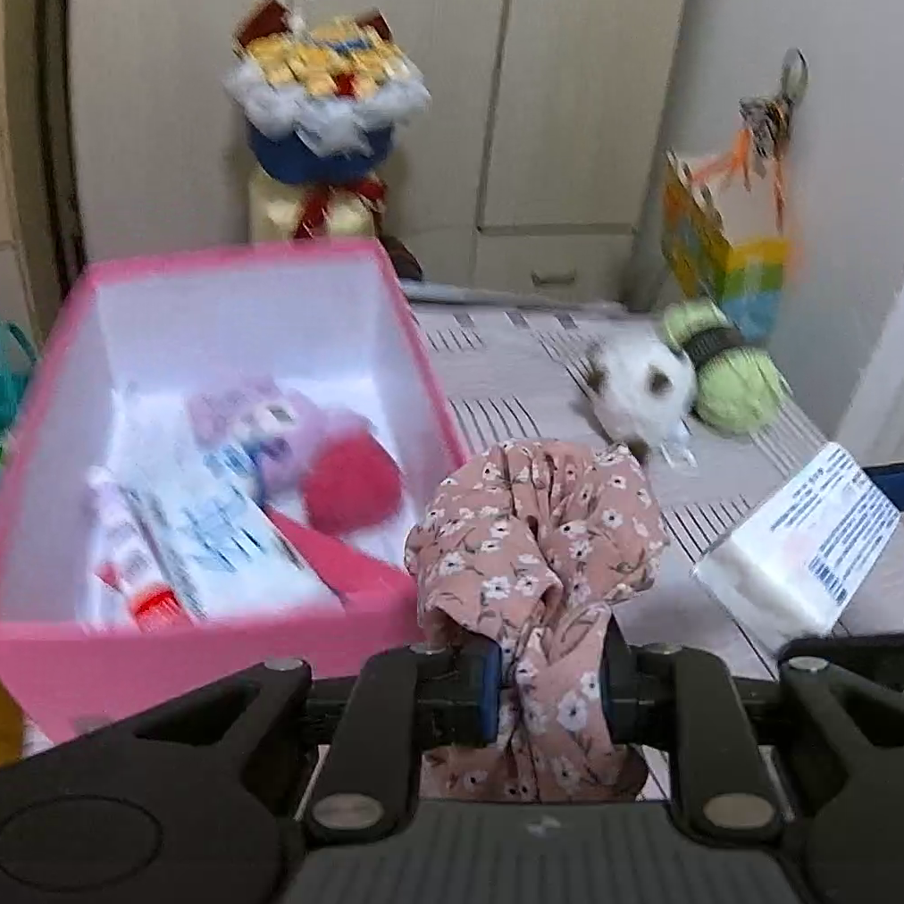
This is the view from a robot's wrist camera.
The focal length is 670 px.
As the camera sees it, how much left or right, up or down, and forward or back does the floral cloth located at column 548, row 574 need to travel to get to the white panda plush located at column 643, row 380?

right 2.7 in / up 3.1 in / forward 12.3 in

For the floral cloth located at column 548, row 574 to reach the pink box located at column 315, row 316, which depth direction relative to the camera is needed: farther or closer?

farther

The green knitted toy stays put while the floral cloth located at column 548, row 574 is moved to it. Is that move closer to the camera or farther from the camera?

farther

